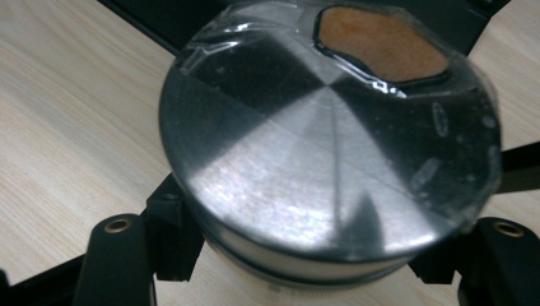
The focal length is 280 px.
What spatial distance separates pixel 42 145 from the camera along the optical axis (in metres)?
0.27

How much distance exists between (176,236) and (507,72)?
16.27 inches

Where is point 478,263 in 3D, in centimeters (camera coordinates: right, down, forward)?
(5.0, 2.6, 6.5)

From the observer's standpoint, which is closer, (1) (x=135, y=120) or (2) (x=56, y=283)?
(2) (x=56, y=283)

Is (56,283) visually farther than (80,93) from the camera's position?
No

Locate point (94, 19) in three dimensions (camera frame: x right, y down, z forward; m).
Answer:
(-0.193, -0.149, 0.304)

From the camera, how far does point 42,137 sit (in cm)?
26.7

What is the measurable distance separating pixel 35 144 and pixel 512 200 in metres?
0.48

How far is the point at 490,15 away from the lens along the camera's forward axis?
332 millimetres

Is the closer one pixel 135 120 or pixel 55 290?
pixel 55 290

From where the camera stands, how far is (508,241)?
0.06 metres

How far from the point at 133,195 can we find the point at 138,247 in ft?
0.74

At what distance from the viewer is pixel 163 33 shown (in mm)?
279

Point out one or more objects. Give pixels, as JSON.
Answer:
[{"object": "glass jar", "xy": [331, 153]}]

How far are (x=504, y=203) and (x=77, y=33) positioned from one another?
489mm

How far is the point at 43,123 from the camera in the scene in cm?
27.0

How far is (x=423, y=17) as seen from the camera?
326 mm

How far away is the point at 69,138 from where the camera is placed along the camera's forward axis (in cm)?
27.0
